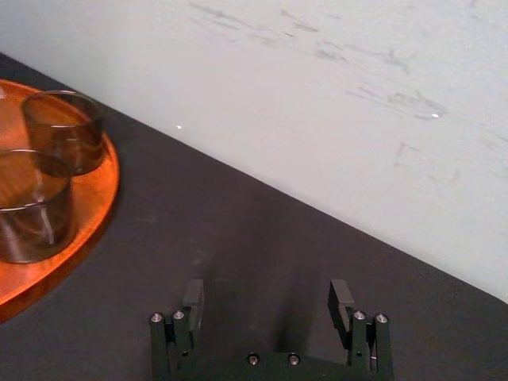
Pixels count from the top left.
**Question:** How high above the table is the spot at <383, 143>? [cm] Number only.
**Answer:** 11.0

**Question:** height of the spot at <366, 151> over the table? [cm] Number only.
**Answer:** 9.3

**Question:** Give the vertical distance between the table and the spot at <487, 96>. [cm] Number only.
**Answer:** 18.8

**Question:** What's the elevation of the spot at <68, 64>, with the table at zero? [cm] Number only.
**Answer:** 2.9

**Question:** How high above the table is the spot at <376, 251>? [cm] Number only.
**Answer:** 0.0

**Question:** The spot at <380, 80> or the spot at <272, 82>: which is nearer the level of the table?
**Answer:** spot at <272, 82>

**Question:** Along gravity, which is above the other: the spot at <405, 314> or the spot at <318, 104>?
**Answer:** spot at <318, 104>

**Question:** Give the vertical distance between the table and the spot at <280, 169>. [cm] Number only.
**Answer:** 2.4

